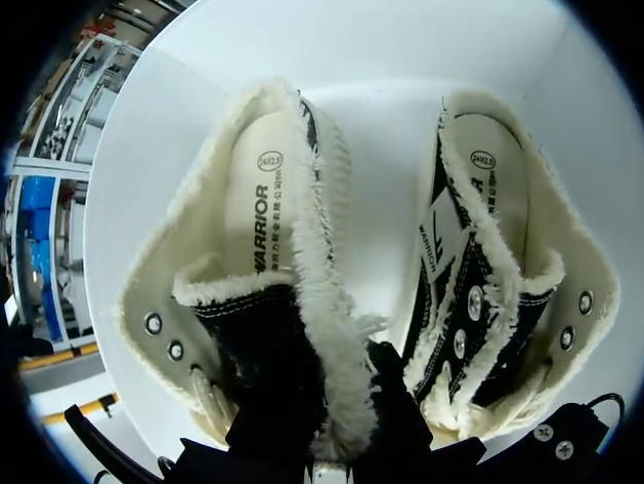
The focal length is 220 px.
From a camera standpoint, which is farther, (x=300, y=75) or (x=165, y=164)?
(x=300, y=75)

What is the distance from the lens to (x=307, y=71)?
14.3 centimetres

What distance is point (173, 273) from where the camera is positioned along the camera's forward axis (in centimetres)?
7.3

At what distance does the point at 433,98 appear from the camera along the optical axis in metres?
0.131

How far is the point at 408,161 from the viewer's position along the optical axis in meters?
0.141

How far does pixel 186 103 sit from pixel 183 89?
1.3cm

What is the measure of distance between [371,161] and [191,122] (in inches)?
5.75

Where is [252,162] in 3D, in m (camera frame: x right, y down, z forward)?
(-0.034, -0.039, 0.098)

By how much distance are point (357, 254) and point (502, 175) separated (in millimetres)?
114

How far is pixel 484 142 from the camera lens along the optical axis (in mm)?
95

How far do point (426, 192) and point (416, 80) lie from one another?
10.5cm

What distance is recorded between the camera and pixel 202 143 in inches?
5.81

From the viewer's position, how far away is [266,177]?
0.098 metres

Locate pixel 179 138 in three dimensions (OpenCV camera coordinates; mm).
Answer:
(-107, -78, 124)

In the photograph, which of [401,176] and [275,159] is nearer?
[275,159]

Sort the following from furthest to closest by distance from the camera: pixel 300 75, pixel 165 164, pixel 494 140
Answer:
pixel 300 75
pixel 165 164
pixel 494 140

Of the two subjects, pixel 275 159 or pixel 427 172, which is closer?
pixel 275 159

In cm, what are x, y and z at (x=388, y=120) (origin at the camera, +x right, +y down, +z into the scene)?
(5.1, -9.5, 14.5)

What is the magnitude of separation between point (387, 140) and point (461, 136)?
0.059m

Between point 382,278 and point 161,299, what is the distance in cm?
13.3

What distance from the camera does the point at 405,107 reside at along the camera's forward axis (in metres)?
0.140

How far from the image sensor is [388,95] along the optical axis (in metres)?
0.144

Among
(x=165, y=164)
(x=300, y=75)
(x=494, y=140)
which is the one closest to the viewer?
(x=494, y=140)
